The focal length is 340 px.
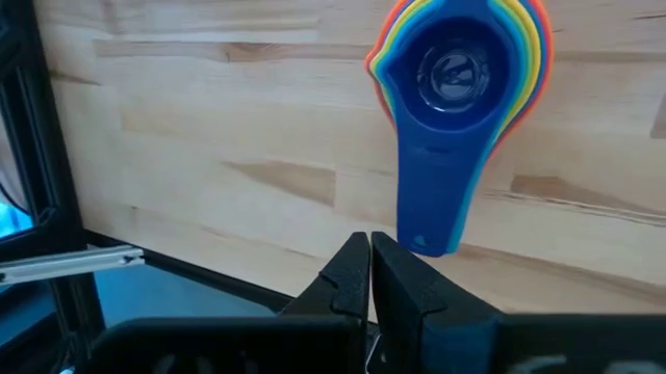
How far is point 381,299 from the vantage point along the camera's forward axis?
89 mm

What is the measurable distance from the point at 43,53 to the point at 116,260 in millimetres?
243

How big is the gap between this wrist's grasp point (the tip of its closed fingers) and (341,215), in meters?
0.171

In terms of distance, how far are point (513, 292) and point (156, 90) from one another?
1.158ft

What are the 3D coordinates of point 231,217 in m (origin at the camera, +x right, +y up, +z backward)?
(-0.105, -0.029, -0.329)

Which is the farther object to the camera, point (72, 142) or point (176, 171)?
point (72, 142)

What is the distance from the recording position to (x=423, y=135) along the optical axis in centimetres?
16.6

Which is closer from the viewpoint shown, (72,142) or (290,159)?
(290,159)

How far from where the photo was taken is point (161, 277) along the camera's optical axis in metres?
0.402

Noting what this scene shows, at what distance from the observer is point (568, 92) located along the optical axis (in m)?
0.196

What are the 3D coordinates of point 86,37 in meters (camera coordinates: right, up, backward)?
(-0.255, 0.152, -0.336)

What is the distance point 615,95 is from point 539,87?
2.93 inches

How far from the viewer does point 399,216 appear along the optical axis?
0.191m

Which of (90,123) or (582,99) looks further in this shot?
(90,123)

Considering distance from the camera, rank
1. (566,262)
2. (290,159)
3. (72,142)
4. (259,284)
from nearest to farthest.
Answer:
(566,262) → (290,159) → (259,284) → (72,142)

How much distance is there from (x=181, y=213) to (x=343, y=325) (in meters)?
0.361

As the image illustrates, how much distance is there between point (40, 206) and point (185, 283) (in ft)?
0.727

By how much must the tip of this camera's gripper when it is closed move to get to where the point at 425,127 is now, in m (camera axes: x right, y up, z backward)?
(0.031, 0.048, -0.055)

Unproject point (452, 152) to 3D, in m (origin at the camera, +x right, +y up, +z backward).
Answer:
(0.054, 0.018, -0.163)

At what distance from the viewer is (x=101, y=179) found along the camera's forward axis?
393mm

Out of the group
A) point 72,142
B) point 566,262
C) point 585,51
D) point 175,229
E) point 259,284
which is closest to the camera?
point 585,51

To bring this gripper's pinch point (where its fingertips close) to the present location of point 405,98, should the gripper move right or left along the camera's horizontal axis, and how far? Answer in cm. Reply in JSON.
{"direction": "right", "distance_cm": 2.2}

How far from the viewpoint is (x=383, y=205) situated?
0.861ft

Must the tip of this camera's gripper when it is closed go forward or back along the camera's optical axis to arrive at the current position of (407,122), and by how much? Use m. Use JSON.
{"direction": "forward", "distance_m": 0.058}

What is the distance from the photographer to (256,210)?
12.36 inches

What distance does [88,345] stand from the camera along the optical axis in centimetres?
48.3

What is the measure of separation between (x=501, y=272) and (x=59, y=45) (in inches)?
18.85
